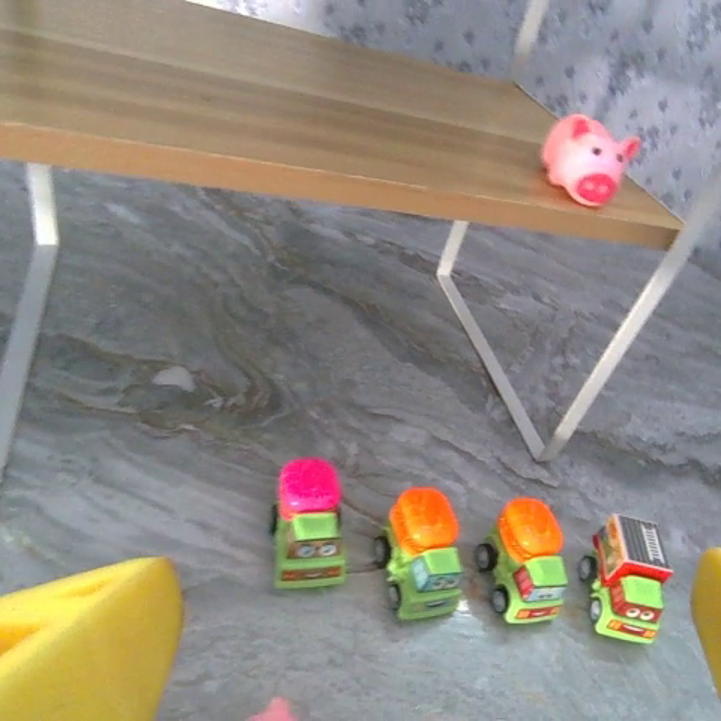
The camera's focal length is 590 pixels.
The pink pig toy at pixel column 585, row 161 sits 23.9 cm from the camera.
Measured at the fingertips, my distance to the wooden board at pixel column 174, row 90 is 20.0 cm.
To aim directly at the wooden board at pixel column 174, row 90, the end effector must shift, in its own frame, up.
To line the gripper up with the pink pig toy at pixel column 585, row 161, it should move 6.2 cm right and 4.4 cm up.
